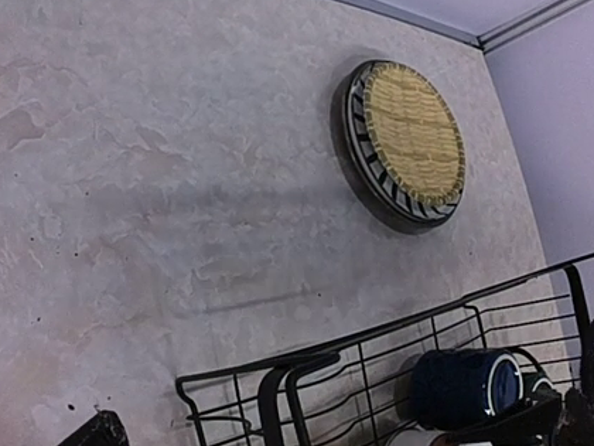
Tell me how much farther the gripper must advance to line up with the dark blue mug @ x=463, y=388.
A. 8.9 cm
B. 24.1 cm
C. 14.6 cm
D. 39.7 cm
B.
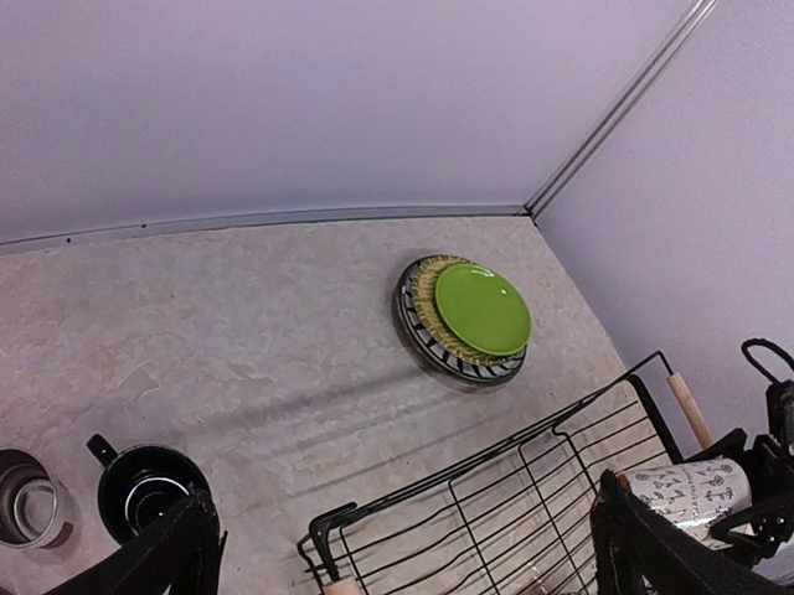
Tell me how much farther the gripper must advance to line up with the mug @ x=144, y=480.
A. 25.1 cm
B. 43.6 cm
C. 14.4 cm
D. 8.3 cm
C.
